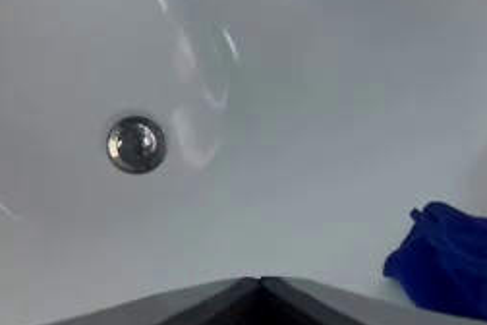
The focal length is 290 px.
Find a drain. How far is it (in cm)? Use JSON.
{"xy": [134, 142], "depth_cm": 33.2}
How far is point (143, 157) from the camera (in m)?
0.334
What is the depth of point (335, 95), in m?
0.311
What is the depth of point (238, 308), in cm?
8.9
